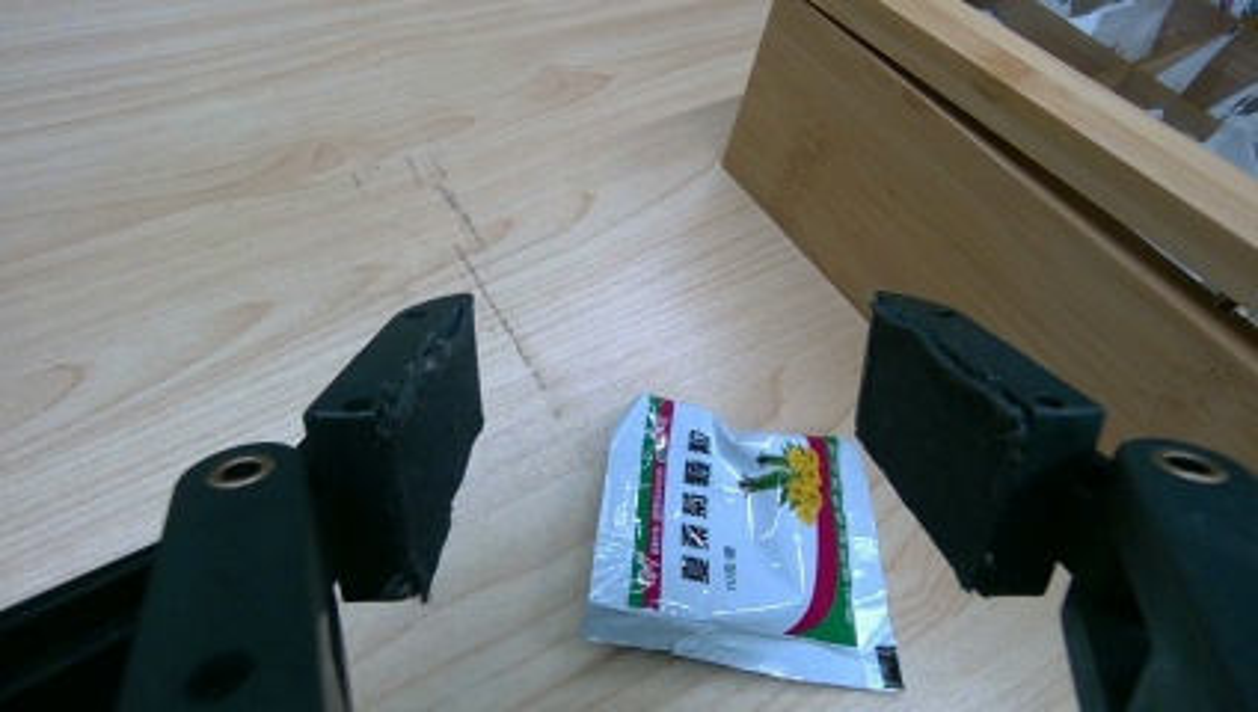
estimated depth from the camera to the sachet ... 16cm.
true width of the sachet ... 8cm.
